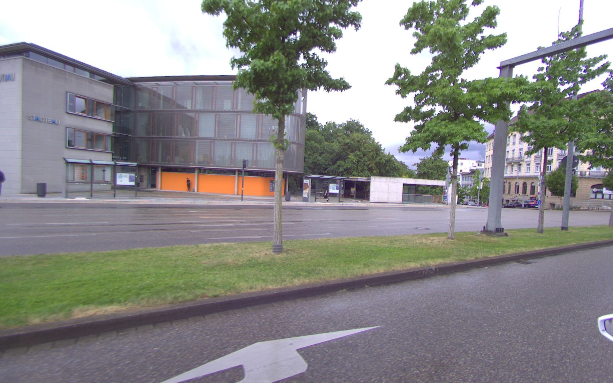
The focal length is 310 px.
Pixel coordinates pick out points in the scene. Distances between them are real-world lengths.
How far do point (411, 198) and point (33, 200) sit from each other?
37296mm

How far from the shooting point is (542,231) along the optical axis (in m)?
12.4

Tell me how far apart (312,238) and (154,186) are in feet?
125

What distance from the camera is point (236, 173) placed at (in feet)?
127

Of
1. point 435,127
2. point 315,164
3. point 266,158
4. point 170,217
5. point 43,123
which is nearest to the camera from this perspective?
point 435,127

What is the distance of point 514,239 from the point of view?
388 inches

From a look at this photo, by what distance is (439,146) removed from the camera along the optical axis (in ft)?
34.5

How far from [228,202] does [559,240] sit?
21.7 m

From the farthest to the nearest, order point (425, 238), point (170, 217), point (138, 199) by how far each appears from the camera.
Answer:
1. point (138, 199)
2. point (170, 217)
3. point (425, 238)

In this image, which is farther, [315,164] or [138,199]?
[315,164]

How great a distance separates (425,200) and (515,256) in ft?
114

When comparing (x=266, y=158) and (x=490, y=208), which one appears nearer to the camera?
(x=490, y=208)

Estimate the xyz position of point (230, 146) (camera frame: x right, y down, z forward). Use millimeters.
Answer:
(-9424, -5496, 37937)

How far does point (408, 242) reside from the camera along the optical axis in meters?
9.07

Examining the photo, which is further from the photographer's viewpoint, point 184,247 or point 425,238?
point 425,238

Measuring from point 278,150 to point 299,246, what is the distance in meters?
2.23

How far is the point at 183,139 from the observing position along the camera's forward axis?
3831 cm

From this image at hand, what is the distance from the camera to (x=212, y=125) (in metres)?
37.9

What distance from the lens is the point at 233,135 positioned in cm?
3745

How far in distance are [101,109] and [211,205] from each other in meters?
21.1

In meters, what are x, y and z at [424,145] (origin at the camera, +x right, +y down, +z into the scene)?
(3.54, -1.43, 9.66)

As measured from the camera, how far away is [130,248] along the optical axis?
7167 mm

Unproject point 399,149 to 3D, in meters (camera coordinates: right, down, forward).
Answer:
(2.92, -1.35, 10.08)
